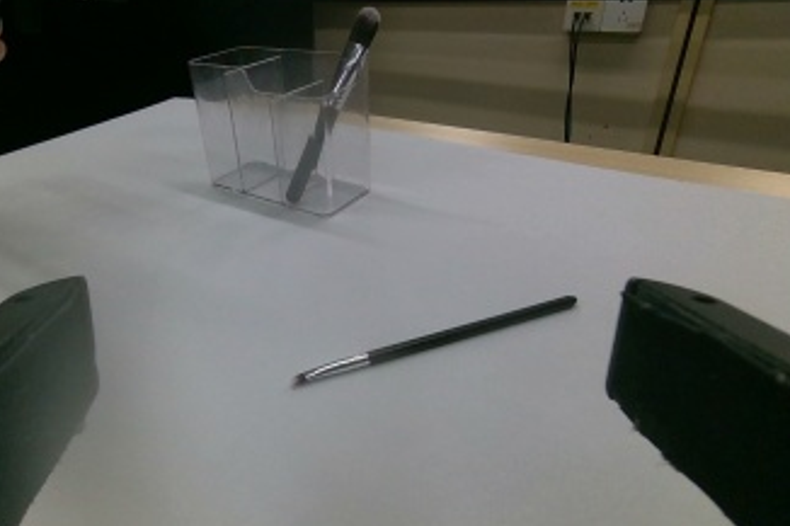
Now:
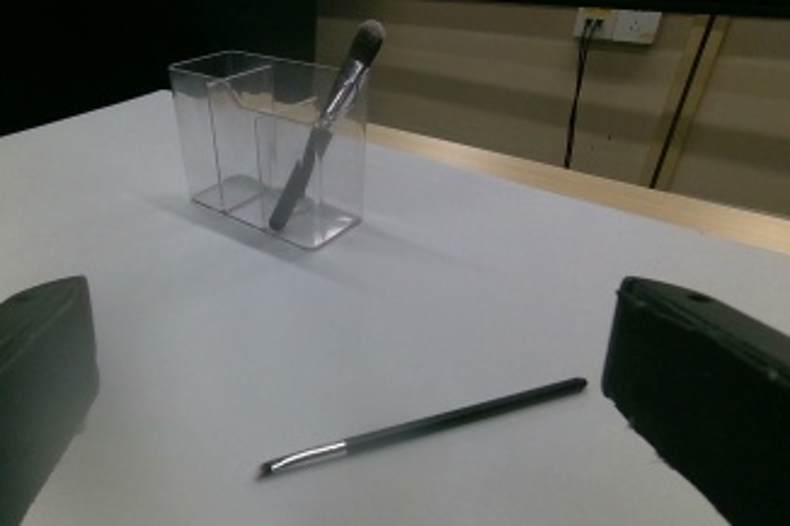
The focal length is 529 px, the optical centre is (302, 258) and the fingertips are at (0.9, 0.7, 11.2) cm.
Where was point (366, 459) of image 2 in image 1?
[385, 369]
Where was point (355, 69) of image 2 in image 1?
[355, 51]
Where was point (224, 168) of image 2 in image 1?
[242, 153]
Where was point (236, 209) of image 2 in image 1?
[255, 188]
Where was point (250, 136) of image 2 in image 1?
[265, 119]
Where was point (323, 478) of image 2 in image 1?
[347, 386]
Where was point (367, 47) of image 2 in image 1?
[365, 31]
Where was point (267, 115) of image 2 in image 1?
[280, 98]
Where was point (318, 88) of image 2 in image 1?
[323, 73]
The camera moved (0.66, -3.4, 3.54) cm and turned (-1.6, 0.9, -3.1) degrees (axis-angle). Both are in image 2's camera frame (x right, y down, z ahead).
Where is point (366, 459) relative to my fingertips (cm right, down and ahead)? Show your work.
In image 1: (385, 369)
Lens distortion: small
With the camera's turn undone = (385, 369) rotated by (1.6, -0.9, 3.1) degrees = (370, 357)
Parallax in y = 357 − 459 = -102 px
Pixels from centre = 357 − 258 = 99 px
Depth = (focal length × move down − pixels from centre × move ahead) ÷ parallax = (529 × (-3.4) − 99 × 3.54) ÷ (-102) = (-1798.6 − 350.46) ÷ (-102) = -2149.06 ÷ (-102) = 21.1 cm
Right of the camera = (x − centre x) × depth ÷ focal length = (366 − 302) × 21.1 ÷ 529 = 2.6 cm
Down from the camera = (y − centre y) × depth ÷ focal length = (459 − 258) × 21.1 ÷ 529 = 8.0 cm
From the fingertips = (right, down, depth) − fingertips = (2.6, 8.0, 21.1) − (0.9, 0.7, 11.2) = (1.7, 7.3, 9.9) cm
Between the fingers? no
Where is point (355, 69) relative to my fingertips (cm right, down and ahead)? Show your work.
In image 1: (355, 51)
Lens distortion: small
With the camera's turn undone = (355, 51) rotated by (1.6, -0.9, 3.1) degrees = (359, 37)
Parallax in y = 37 − 69 = -32 px
Pixels from centre = 37 − 258 = -221 px
Depth = (focal length × move down − pixels from centre × move ahead) ÷ parallax = (529 × (-3.4) − (-221) × 3.54) ÷ (-32) = (-1798.6 − (-782.34)) ÷ (-32) = -1016.26 ÷ (-32) = 31.8 cm
Right of the camera = (x − centre x) × depth ÷ focal length = (355 − 302) × 31.8 ÷ 529 = 3.2 cm
Down from the camera = (y − centre y) × depth ÷ focal length = (69 − 258) × 31.8 ÷ 529 = -11.4 cm
From the fingertips = (right, down, depth) − fingertips = (3.2, -11.4, 31.8) − (0.9, 0.7, 11.2) = (2.3, -12.1, 20.6) cm
Between the fingers? no
